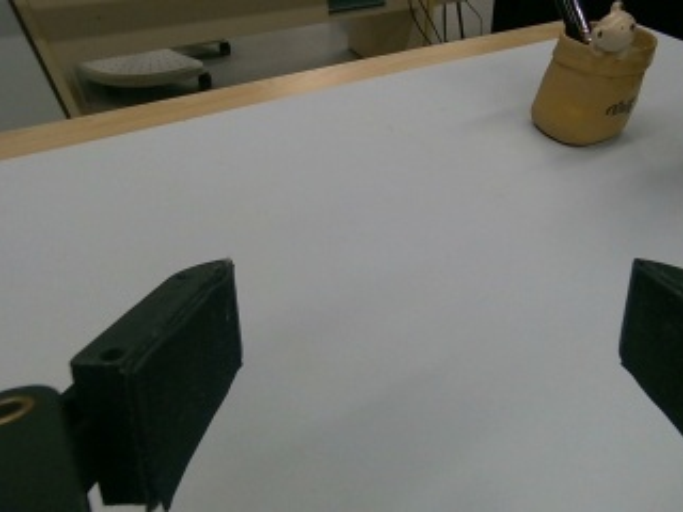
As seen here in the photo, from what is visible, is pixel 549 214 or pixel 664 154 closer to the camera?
pixel 549 214

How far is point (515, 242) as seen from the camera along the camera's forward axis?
0.287 meters

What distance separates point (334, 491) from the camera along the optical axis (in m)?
0.184

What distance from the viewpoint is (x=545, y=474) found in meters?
0.183

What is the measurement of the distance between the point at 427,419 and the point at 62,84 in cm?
141.7

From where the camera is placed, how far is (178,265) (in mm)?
282

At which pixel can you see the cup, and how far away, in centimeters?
(585,101), 34.3 centimeters

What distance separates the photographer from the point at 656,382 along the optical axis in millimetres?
82

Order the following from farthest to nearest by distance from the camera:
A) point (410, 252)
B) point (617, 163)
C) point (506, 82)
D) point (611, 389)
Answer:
point (506, 82), point (617, 163), point (410, 252), point (611, 389)

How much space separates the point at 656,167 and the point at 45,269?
0.432m

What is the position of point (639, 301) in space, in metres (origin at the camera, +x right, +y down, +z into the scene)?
(0.059, 0.009, 0.086)

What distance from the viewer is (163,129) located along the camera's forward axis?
404mm

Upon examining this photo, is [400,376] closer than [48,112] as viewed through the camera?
Yes

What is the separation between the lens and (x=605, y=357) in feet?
0.730

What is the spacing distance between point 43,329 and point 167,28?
1309 millimetres

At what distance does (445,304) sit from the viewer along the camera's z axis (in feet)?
0.828

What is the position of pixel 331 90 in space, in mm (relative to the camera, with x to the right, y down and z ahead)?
(-9, -162, 454)

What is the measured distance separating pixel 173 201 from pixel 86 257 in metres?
0.066
